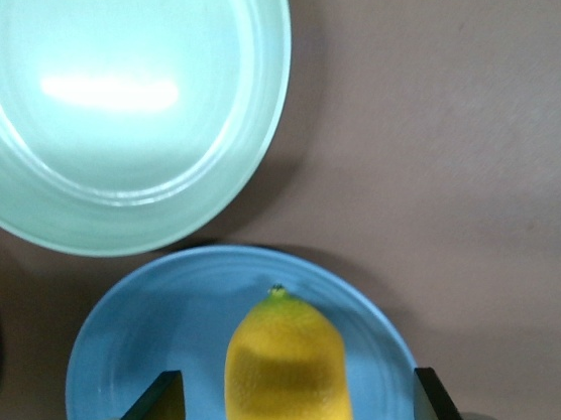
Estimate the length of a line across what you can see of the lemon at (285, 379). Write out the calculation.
Physical size ≈ 5.4 cm
Endpoints: (225, 379), (346, 379)
Size in pixels = 346 − 225 = 121 px
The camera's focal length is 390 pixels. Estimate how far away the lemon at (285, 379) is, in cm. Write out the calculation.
Distance from the camera = focal length × physical size / size in pixels = 390 × 5.4 / 121 = 17.4 cm
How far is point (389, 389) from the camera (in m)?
0.206
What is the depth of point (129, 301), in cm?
19.7
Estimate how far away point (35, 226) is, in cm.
18.5
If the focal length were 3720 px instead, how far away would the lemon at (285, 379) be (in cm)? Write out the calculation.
Distance from the camera = focal length × physical size / size in pixels = 3720 × 5.4 / 121 = 166.0 cm
